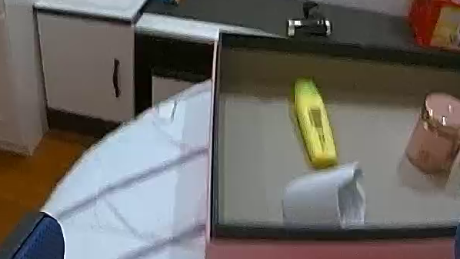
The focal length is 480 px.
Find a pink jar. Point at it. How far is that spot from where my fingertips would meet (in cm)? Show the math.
Where the fingertips would meet: pixel (253, 201), depth: about 13.1 cm
Pink jar: pixel (443, 125), depth: about 36.0 cm
Forward = object depth - fingertip depth = 36.0 - 13.1 = 22.9 cm
Right of the fingertips: about 15.2 cm
Down from the fingertips: about 0.4 cm
Straight-line distance = sqrt(forward^2 + right^2 + down^2) = sqrt(22.9^2 + 15.2^2 + 0.4^2) = 27.5 cm
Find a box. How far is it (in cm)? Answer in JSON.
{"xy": [375, 90], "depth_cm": 47.0}
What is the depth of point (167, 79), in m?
1.278
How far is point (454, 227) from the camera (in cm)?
25.9
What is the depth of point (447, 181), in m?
0.373
